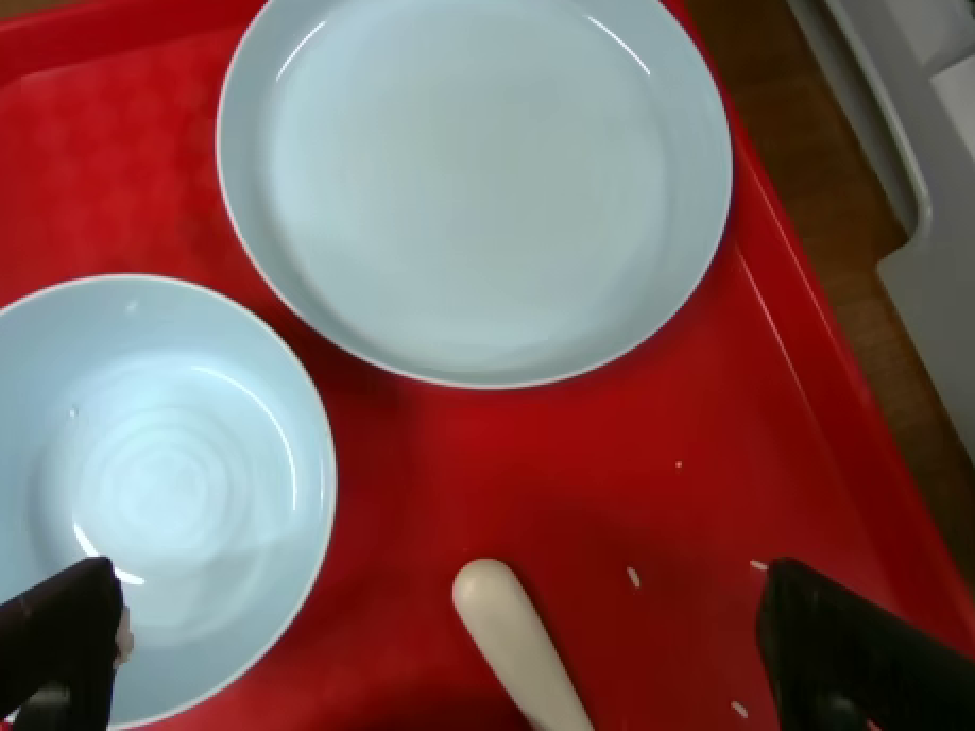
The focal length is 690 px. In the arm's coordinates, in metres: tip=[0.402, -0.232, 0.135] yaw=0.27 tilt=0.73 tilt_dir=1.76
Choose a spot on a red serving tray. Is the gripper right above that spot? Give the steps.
Red serving tray: pixel (680, 466)
Going straight down, the gripper lands at: (412, 562)
Gap right in the image ≈ 0.094 m
Gap up in the image ≈ 0.033 m
Image right, in the arm's axes = (cos(yaw), sin(yaw)) = (cos(0.27), sin(0.27)) = (0.964, 0.267)
Image up, in the arm's axes = (-sin(yaw), cos(yaw)) = (-0.267, 0.964)
Move = gap right × image right + gap up × image up = 0.094 × (0.964, 0.267) + 0.033 × (-0.267, 0.964) = (0.082, 0.057) m
Target = tip + move = (0.402, -0.232) + (0.082, 0.057) = (0.484, -0.175) m
Length of the move = √(0.082² + 0.057²) = 0.100 m
Lined up (within 0.02 m)? 0.100 ≥ 0.02, so no
